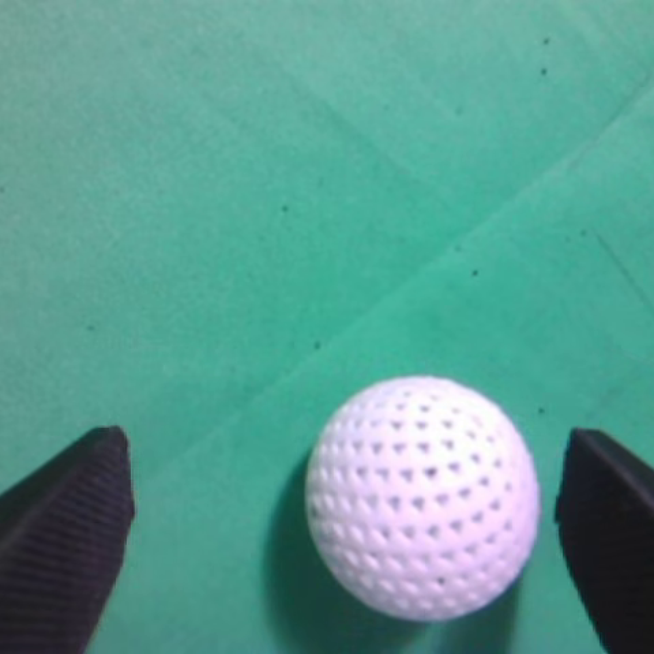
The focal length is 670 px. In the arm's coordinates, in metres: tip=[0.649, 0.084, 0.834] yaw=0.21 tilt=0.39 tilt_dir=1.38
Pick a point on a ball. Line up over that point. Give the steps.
Ball: pixel (423, 499)
Spot straight below the gripper: (350, 480)
Offset right in the picture ≈ 0.007 m
Offset up in the picture ≈ 0.004 m
Picture right, in the arm's axes = (cos(yaw), sin(yaw)) = (cos(0.21), sin(0.21)) = (0.978, 0.208)
Picture up, in the arm's axes = (-sin(yaw), cos(yaw)) = (-0.208, 0.978)
Move = offset right × picture right + offset up × picture up = 0.007 × (0.978, 0.208) + 0.004 × (-0.208, 0.978) = (0.006, 0.005) m
Goal = tip + move = (0.649, 0.084) + (0.006, 0.005) = (0.655, 0.089) m
Distance to move = √(0.006² + 0.005²) = 0.008 m
Lined up before moving (within 0.02 m)? 0.008 < 0.02, so yes
